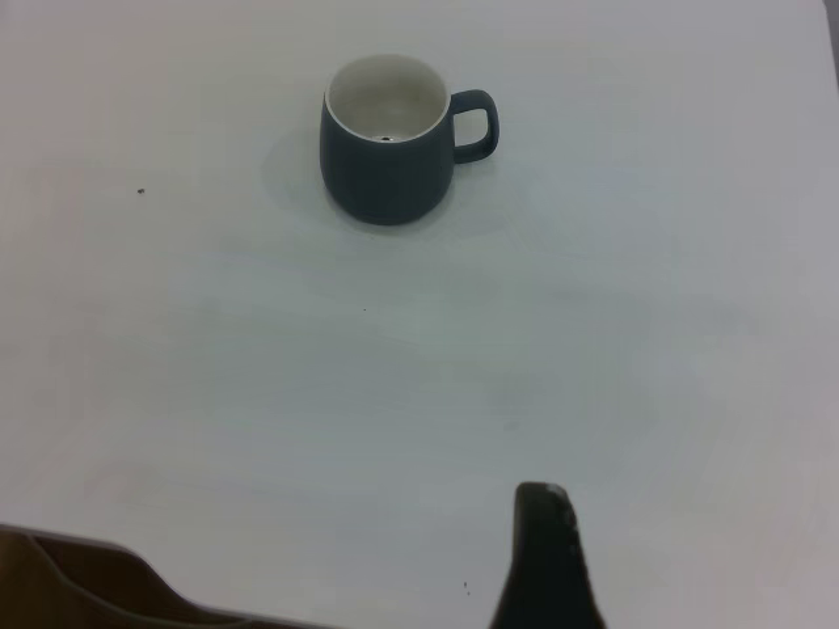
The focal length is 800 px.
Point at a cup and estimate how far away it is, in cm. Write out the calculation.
Pixel: (388, 151)
Endpoints: (361, 219), (434, 71)
Size in the image = sqrt((434 - 361)^2 + (219 - 71)^2) = 165 px
Physical size: about 11.2 cm
Depth = focal length * physical size / size in the image = 800 * 11.2 / 165 = 54.3 cm
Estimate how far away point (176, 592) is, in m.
0.442
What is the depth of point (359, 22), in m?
0.658
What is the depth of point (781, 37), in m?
0.664
